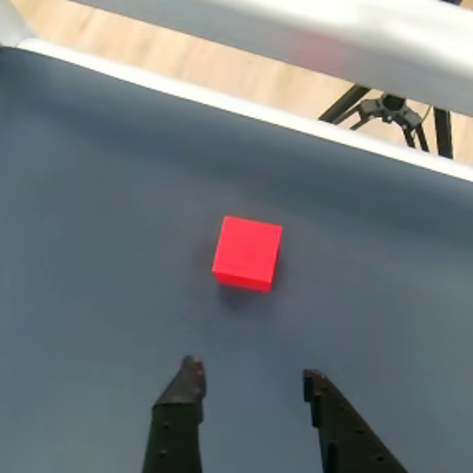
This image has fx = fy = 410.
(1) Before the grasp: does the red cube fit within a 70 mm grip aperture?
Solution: Yes
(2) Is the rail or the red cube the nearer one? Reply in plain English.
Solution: Closer: the rail
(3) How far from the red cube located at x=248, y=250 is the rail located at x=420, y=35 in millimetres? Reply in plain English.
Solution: They're about 120 mm apart.
